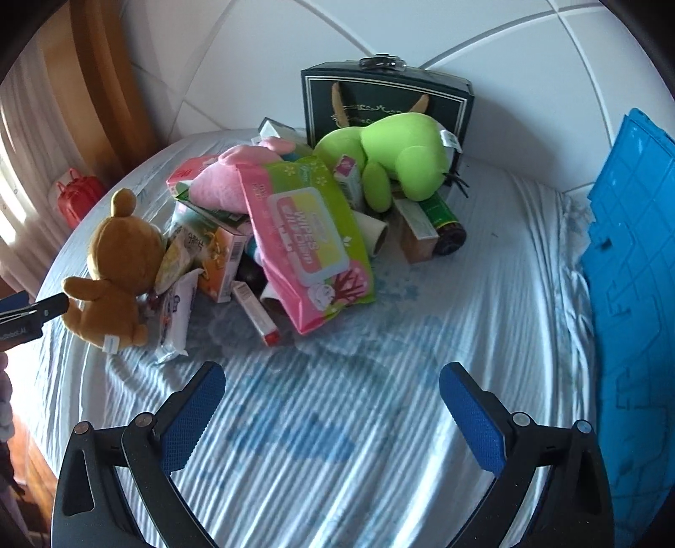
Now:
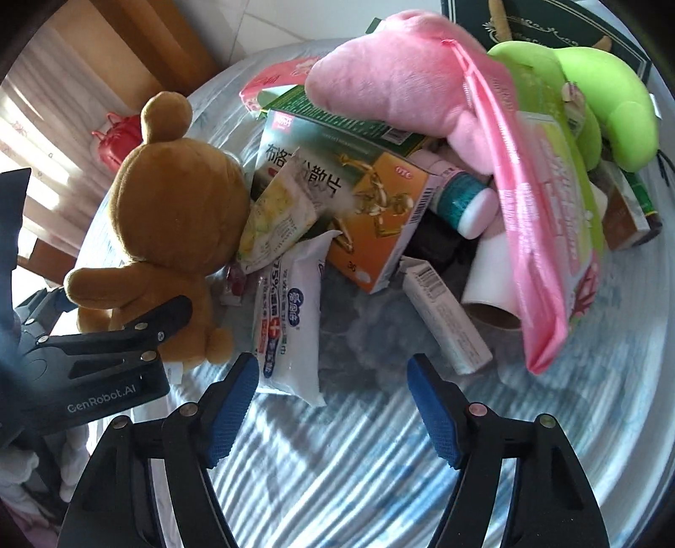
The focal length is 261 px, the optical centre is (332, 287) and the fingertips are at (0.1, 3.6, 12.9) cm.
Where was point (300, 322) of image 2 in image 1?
[177, 311]
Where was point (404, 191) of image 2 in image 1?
[225, 245]
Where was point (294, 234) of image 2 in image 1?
[179, 270]
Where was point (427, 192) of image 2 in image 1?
[236, 244]
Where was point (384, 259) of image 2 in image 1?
[220, 281]
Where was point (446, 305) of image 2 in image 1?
[250, 302]
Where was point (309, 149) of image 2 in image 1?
[191, 226]
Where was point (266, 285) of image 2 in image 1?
[167, 299]
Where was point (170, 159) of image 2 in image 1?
[124, 226]
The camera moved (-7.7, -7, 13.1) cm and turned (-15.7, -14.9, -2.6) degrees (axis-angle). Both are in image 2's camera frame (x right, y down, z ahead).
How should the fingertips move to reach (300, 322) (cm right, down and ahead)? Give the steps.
Match in image 1: (177, 311)
Lens distortion: large, but it has little effect on this depth
Without the rotation = (177, 311) rotated by (15.7, 14.9, 2.6) degrees = (258, 235)
Shift in y = 235 - 322 = -87 px
Pixels from centre = 235 - 287 = -52 px
Depth = (focal length × move down - pixels from centre × move ahead) / shift = (261 × (-7) - (-52) × 13.1) / (-87) = (-1827 - (-681.2)) / (-87) = -1145.8 / (-87) = 13.2 cm
Right of the camera = (x - centre x) × depth / focal length = (300 - 332) × 13.2 / 261 = -1.6 cm
Down from the camera = (y - centre y) × depth / focal length = (322 - 287) × 13.2 / 261 = 1.8 cm
Offset = (right, down, depth) - fingertips = (-1.6, 1.8, 13.2) - (0.1, 3.6, 12.9) = (-1.7, -1.8, 0.3) cm
If I closed now, would that point be between the fingertips? maybe
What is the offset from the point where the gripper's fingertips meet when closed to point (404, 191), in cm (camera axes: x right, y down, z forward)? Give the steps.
Match in image 1: (225, 245)
Lens distortion: too large to triangulate
Depth by eye ≈ 12.3 cm
Right of the camera ≈ 3.7 cm
Down from the camera ≈ -4.9 cm
Offset = (right, down, depth) - fingertips = (3.7, -4.9, 12.3) - (0.1, 3.6, 12.9) = (3.6, -8.5, -0.6) cm
If I closed now, would that point be between the fingertips? no
